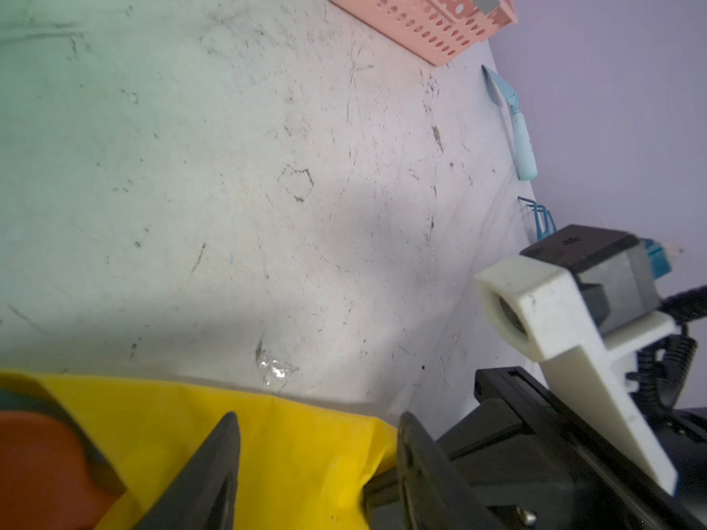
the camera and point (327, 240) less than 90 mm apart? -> No.
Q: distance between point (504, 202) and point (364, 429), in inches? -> Around 15.4 in, point to point.
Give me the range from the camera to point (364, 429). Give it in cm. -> That's 14.5 cm.
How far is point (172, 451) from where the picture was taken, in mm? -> 88 mm from the camera.
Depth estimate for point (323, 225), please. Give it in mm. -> Around 176 mm.
